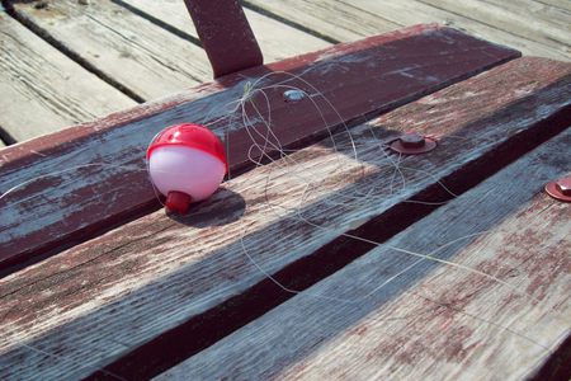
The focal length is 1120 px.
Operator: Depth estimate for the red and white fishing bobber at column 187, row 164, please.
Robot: about 533 mm
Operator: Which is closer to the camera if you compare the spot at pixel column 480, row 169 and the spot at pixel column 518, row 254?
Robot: the spot at pixel column 518, row 254
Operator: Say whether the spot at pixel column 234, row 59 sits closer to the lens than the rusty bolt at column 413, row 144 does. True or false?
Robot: false
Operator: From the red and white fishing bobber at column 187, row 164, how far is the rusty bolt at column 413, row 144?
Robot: about 128 mm
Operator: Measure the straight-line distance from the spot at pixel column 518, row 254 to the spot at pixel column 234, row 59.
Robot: about 272 mm
